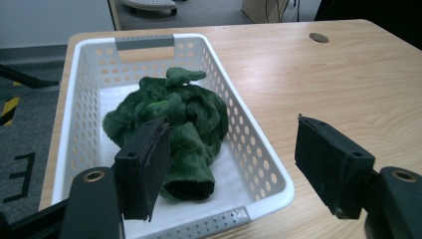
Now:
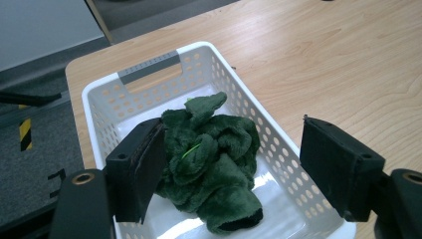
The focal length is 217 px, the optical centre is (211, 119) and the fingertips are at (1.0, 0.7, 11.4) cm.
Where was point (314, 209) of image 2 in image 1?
[263, 190]
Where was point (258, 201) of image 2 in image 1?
[212, 176]
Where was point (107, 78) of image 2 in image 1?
[104, 39]
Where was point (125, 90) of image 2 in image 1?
[118, 56]
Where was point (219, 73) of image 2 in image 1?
[206, 64]
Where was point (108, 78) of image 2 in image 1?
[105, 39]
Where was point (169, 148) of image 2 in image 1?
[139, 97]
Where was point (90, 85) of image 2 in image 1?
[85, 40]
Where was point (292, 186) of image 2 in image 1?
[248, 169]
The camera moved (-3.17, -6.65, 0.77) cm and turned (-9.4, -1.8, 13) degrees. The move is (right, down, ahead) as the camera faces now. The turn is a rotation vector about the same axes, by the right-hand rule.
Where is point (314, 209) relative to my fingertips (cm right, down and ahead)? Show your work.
Match in image 1: (263, 190)
Lens distortion: small
Without the rotation = (263, 190) rotated by (9.4, 1.8, -13) degrees = (279, 139)
Shift in y = 139 - 209 = -70 px
Pixels from centre = 139 - 119 = 20 px
Depth = (focal length · move down - pixels from centre · move ahead) / shift = (217 · (-6.65) - 20 · 0.77) / (-70) = (-1443.05 - 15.4) / (-70) = -1458.45 / (-70) = 20.8 cm
Right of the camera ≈ 10.0 cm
Down from the camera ≈ 8.8 cm
From the fingertips = (right, down, depth) - fingertips = (10.0, 8.8, 20.8) - (1.0, 0.7, 11.4) = (9.0, 8.1, 9.4) cm
Would the fingertips close on that exact spot? no
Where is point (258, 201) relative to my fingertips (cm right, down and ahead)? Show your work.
Match in image 1: (212, 176)
Lens distortion: small
Without the rotation = (212, 176) rotated by (9.4, 1.8, -13) degrees = (227, 137)
Shift in y = 137 - 201 = -64 px
Pixels from centre = 137 - 119 = 18 px
Depth = (focal length · move down - pixels from centre · move ahead) / shift = (217 · (-6.65) - 18 · 0.77) / (-64) = (-1443.05 - 13.86) / (-64) = -1456.91 / (-64) = 22.8 cm
Right of the camera = (x - centre x) · depth / focal length = (258 - 211) · 22.8 / 217 = 4.9 cm
Down from the camera = (y - centre y) · depth / focal length = (201 - 119) · 22.8 / 217 = 8.6 cm
From the fingertips = (right, down, depth) - fingertips = (4.9, 8.6, 22.8) - (1.0, 0.7, 11.4) = (3.9, 7.9, 11.4) cm
Would the fingertips close on that exact spot? no
